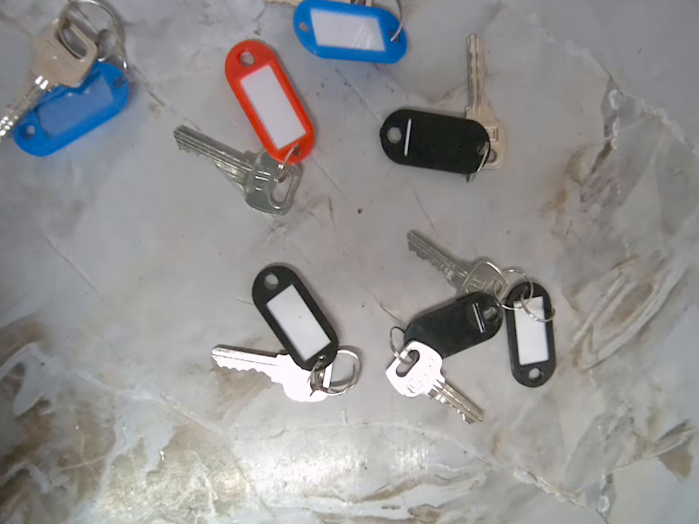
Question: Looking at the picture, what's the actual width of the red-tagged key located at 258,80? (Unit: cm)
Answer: Around 2.1 cm, I'd say.

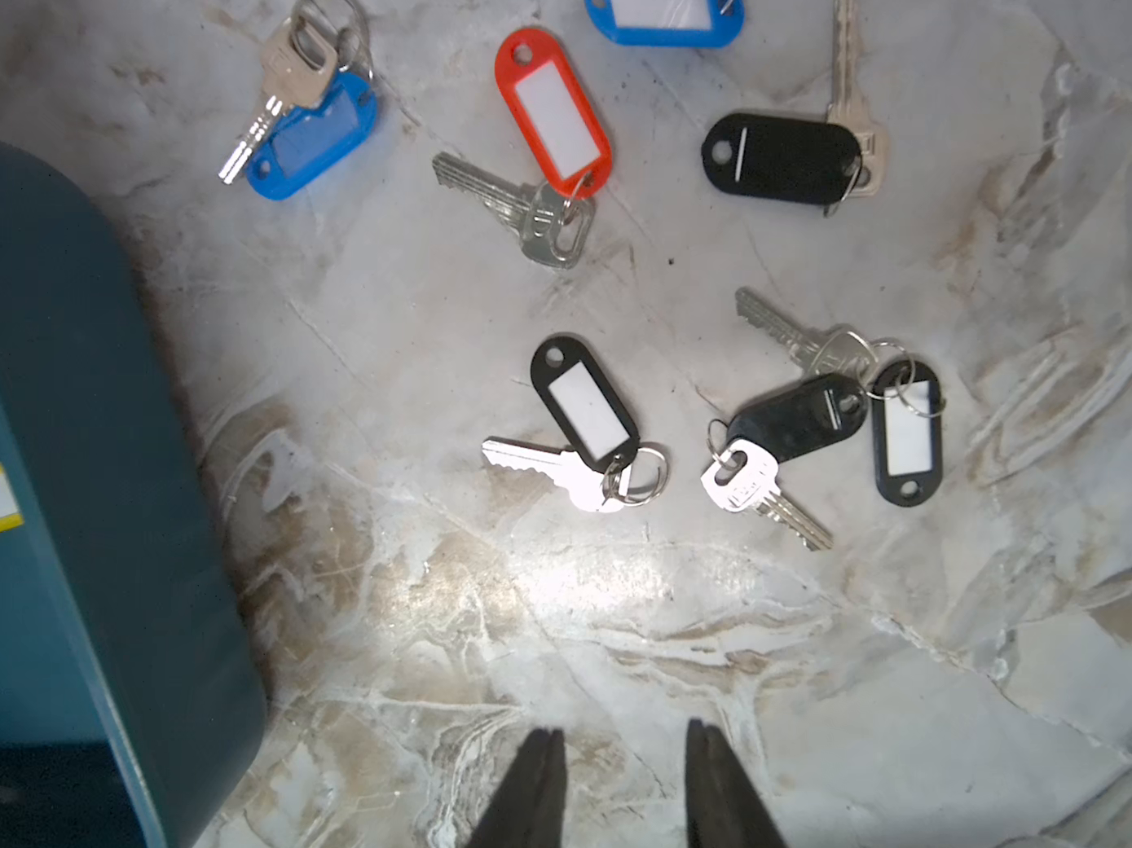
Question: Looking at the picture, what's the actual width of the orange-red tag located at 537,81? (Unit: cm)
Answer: Around 2.2 cm, I'd say.

